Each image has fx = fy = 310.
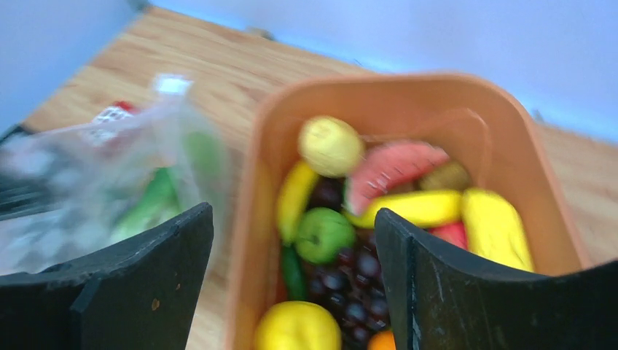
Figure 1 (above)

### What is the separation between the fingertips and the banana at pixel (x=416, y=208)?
23.6 cm.

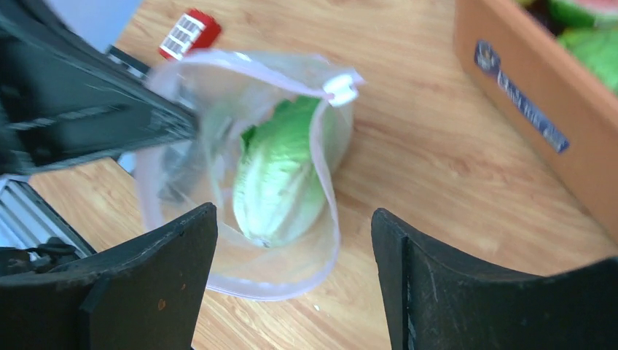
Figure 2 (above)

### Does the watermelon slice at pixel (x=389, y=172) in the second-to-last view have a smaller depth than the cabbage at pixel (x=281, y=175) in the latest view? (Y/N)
N.

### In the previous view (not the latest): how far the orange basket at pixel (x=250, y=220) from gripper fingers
15.0 cm.

